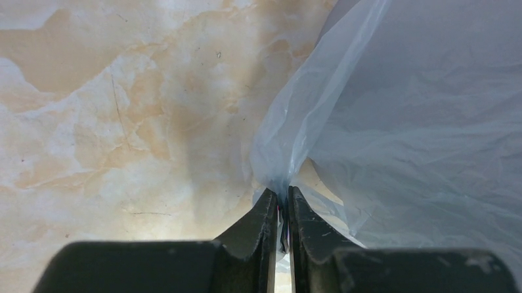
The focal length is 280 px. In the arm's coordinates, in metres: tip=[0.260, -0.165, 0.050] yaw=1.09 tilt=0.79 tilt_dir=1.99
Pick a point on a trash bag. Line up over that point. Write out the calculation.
Trash bag: at (413, 106)
Where the gripper would land: (282, 194)
Offset right in the image ~ 0.128 m
Offset up in the image ~ 0.038 m
Image right, in the arm's axes = (cos(yaw), sin(yaw)) = (cos(1.09), sin(1.09)) = (0.462, 0.887)
Image up, in the arm's axes = (-sin(yaw), cos(yaw)) = (-0.887, 0.462)
Move = offset right * image right + offset up * image up = 0.128 * (0.462, 0.887) + 0.038 * (-0.887, 0.462) = (0.025, 0.131) m
Target = tip + move = (0.260, -0.165) + (0.025, 0.131) = (0.285, -0.034) m
Length of the move = sqrt(0.025**2 + 0.131**2) = 0.133 m
Lined up before the move (within 0.02 m)? 0.133 >= 0.02, so no
